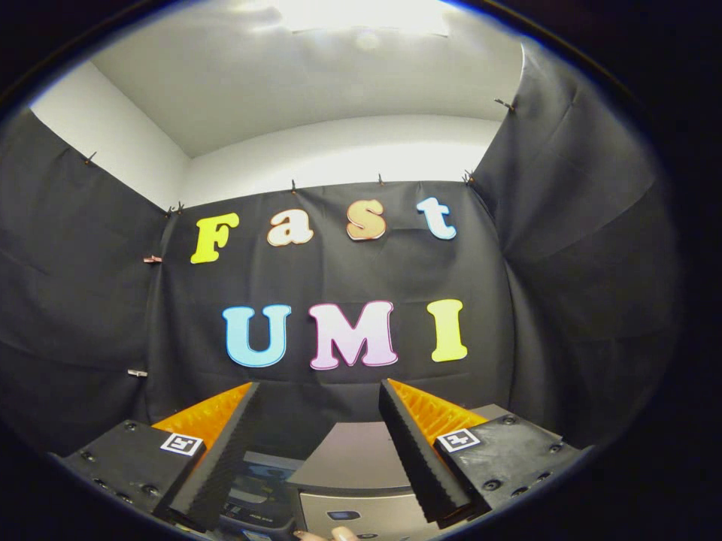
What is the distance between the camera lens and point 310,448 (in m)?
0.73

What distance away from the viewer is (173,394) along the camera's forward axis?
780mm

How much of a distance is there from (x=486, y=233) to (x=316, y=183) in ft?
3.51

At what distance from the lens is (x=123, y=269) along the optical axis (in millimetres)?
829

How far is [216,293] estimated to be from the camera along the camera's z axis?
103.5 centimetres

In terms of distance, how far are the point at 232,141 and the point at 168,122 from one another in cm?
76.9

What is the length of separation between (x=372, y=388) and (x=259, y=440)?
0.56 m

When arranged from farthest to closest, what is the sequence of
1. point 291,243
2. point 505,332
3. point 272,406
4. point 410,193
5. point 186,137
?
point 186,137 → point 410,193 → point 291,243 → point 505,332 → point 272,406

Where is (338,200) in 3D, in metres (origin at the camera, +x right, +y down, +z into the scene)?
(-0.115, -0.436, 1.292)

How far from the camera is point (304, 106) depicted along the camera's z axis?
1.70 m

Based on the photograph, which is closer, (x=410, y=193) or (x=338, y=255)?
(x=338, y=255)

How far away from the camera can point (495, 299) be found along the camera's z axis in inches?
40.00

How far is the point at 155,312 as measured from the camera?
937 millimetres

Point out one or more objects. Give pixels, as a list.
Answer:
- washing machine (352,488)
- small square black-and-white sticker (182,442)
- bright light (361,15)

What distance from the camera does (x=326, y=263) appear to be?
1.12 meters

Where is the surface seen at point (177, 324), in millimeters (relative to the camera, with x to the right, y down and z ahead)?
(-899, 305, 950)

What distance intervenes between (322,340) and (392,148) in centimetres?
158.5

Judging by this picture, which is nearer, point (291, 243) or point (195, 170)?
point (291, 243)
